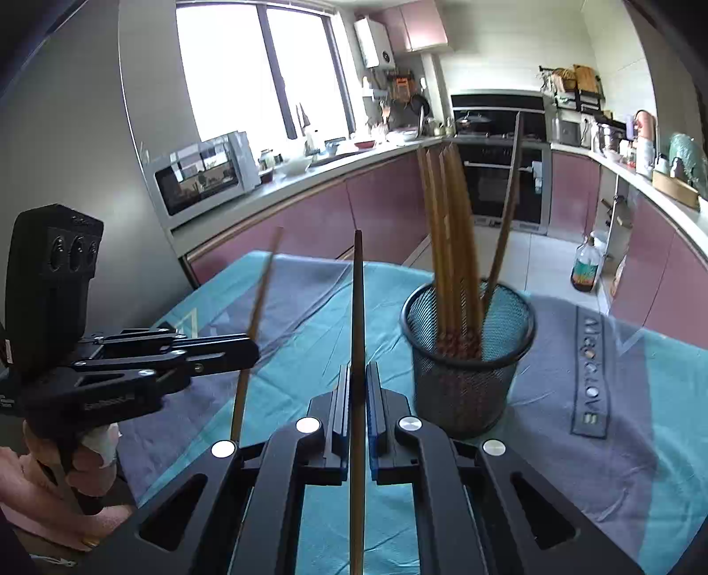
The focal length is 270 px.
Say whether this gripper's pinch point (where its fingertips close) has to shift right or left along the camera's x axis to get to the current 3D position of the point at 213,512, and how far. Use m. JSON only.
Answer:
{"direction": "left", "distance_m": 0.034}

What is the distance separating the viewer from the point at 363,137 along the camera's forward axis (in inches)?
73.63

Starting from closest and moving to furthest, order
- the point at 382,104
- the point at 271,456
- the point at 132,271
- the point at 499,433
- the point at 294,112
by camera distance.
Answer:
1. the point at 271,456
2. the point at 499,433
3. the point at 132,271
4. the point at 294,112
5. the point at 382,104

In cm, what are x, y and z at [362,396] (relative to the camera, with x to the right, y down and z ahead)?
(0.3, 3.9, 11.1)

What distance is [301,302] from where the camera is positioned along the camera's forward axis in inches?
14.99

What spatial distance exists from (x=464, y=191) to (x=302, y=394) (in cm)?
23.0

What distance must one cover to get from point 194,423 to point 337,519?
0.186 m

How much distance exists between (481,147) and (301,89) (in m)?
1.479

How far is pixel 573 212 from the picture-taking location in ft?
5.134

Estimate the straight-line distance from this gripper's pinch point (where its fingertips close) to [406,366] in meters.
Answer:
0.139

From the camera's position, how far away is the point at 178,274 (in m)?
0.533

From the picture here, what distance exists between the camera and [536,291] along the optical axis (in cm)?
134.9

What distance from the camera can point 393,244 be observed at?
154.7 cm

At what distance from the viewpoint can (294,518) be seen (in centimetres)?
4.8

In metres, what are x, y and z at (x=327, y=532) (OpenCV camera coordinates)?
(-0.020, 0.162, 0.143)

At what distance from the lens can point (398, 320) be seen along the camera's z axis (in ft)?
1.025

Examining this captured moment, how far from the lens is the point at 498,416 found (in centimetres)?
18.2

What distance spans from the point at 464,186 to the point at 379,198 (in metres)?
1.236

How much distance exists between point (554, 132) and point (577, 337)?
2298mm

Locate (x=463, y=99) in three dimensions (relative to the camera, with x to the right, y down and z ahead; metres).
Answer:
(1.019, -1.947, 1.859)

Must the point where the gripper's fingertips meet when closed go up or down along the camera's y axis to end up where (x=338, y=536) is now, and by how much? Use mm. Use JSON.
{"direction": "down", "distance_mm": 126}

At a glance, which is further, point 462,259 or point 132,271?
point 132,271

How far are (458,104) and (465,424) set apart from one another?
2.811 m

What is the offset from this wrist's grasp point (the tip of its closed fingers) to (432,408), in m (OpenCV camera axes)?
(0.054, 0.038, 0.052)

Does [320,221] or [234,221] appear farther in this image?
[320,221]

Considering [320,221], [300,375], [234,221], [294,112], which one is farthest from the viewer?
[294,112]

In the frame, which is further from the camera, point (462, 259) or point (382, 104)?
point (382, 104)
